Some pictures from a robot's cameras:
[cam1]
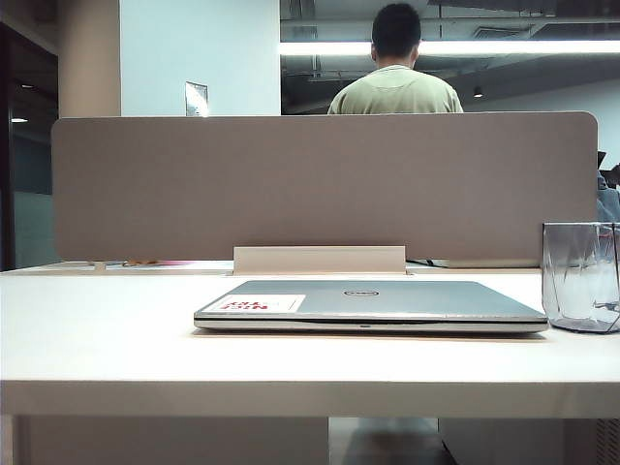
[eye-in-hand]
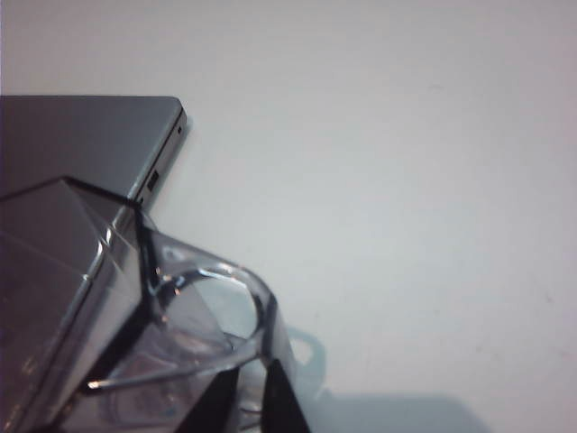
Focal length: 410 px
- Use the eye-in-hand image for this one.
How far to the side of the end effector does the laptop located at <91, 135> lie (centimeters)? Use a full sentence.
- To be in line with the laptop located at <91, 135>, the fingertips should slide 12.9 cm to the left.
